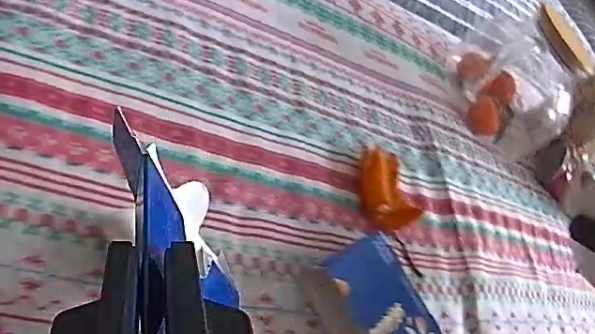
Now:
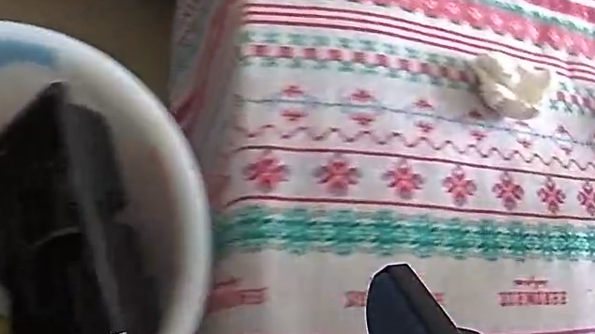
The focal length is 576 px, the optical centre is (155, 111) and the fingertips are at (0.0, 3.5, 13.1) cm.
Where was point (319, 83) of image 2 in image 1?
out of view
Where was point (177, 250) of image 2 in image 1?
out of view
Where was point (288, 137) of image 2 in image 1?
out of view
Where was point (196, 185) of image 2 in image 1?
out of view
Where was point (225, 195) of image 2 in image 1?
out of view
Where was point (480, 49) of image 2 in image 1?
[123, 201]
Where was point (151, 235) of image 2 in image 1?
out of view
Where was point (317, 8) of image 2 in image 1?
out of view
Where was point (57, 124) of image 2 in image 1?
out of view
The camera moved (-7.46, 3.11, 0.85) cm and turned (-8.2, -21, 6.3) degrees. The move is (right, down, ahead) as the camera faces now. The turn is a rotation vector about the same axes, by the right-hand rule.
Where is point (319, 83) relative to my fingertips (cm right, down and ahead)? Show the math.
In image 1: out of view, so can't triangulate
Estimated depth ~ 23.3 cm
Right of the camera ~ 6.8 cm
Down from the camera ~ -1.2 cm
From the fingertips = (right, down, depth) - fingertips = (6.8, -1.2, 23.3) - (0.0, 3.5, 13.1) = (6.8, -4.7, 10.2) cm
Between the fingers? no
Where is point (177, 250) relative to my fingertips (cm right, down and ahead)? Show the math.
In image 1: out of view, so can't triangulate
Estimated depth ~ 21.2 cm
Right of the camera = (x - centre x) * depth / focal length = (177 - 155) * 21.2 / 576 = 0.8 cm
Down from the camera = (y - centre y) * depth / focal length = (250 - 111) * 21.2 / 576 = 5.1 cm
From the fingertips = (right, down, depth) - fingertips = (0.8, 5.1, 21.2) - (0.0, 3.5, 13.1) = (0.8, 1.6, 8.1) cm
Between the fingers? no
